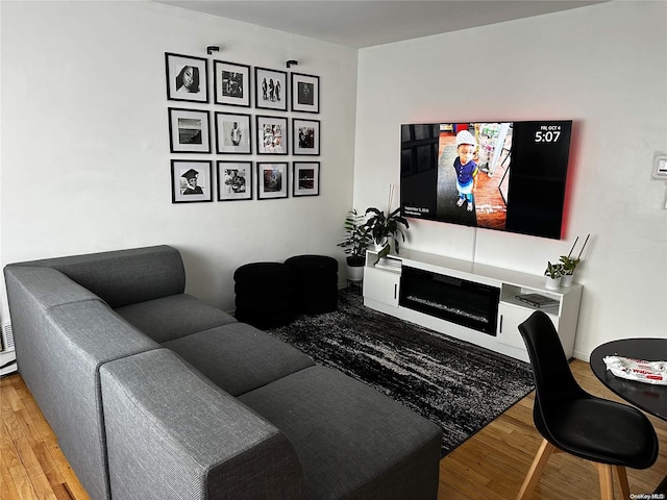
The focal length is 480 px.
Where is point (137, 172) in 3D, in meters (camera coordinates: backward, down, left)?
(-3.53, -0.57, 1.45)

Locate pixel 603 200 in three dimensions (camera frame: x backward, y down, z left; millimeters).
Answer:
(-3352, -346, -1891)

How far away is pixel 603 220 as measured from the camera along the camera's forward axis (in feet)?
11.0

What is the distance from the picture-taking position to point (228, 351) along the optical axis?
99.9 inches

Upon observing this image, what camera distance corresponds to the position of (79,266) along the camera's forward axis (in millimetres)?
3035

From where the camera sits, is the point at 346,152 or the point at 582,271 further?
the point at 346,152

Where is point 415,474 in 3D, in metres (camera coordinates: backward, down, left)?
(-1.81, 0.85, -0.31)

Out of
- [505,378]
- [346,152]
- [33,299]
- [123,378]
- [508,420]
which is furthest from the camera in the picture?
[346,152]

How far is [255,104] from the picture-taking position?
411cm

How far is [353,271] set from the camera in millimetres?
5023

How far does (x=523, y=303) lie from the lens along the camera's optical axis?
11.6 feet

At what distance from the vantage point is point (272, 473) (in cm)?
125

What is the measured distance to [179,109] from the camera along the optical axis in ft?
12.0

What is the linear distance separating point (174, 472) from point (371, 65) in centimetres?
436

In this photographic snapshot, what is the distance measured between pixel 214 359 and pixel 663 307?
2.88 meters

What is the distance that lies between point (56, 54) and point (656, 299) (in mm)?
4228

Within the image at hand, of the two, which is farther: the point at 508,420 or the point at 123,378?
the point at 508,420

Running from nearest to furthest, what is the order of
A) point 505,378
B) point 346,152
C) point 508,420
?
point 508,420
point 505,378
point 346,152

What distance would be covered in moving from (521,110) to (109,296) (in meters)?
3.29

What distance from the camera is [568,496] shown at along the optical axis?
85.0 inches

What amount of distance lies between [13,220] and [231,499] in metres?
2.71

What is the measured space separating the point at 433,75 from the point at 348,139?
1075 millimetres

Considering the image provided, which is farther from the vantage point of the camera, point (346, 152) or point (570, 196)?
point (346, 152)
